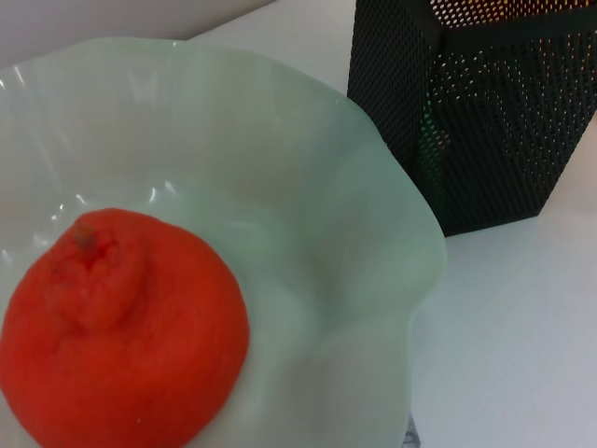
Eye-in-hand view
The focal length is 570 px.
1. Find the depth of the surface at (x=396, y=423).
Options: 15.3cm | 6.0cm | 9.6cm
15.3cm
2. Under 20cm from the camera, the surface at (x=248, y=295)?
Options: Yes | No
No
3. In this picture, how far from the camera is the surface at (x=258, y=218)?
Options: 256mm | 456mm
256mm
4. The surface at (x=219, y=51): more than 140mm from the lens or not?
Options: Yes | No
Yes
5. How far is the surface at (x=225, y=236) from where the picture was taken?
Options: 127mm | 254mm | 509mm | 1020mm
254mm
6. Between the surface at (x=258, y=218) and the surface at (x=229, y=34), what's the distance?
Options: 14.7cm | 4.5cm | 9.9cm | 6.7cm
14.7cm
